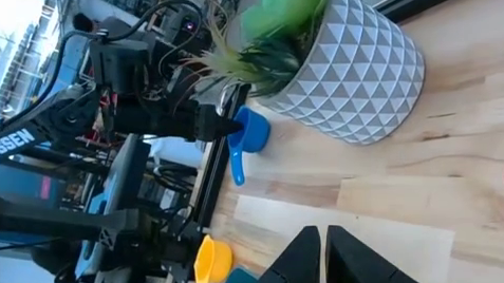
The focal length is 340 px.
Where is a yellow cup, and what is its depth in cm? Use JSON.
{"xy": [215, 253], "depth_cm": 55.5}
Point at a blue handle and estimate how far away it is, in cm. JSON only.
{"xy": [236, 153], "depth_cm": 58.8}
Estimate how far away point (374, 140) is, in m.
0.36
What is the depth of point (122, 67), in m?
0.46
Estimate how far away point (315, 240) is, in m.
0.09
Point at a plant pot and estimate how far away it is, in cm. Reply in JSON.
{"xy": [351, 94], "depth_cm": 30.7}
